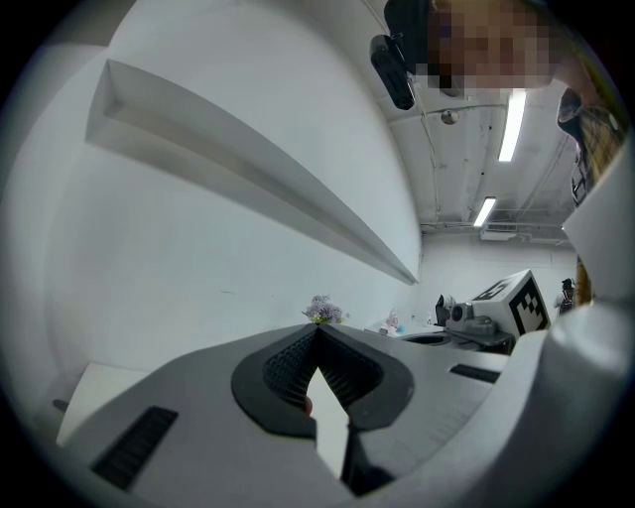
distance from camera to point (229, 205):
41.9 cm
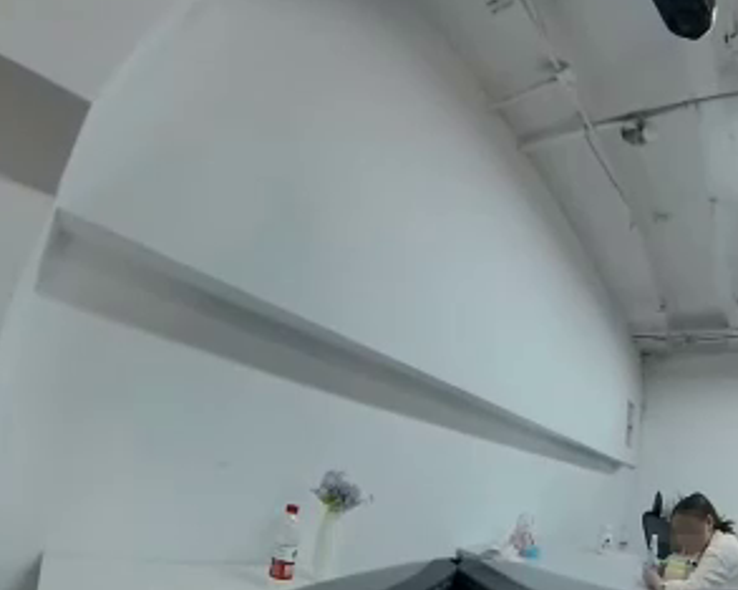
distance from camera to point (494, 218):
186.7 cm
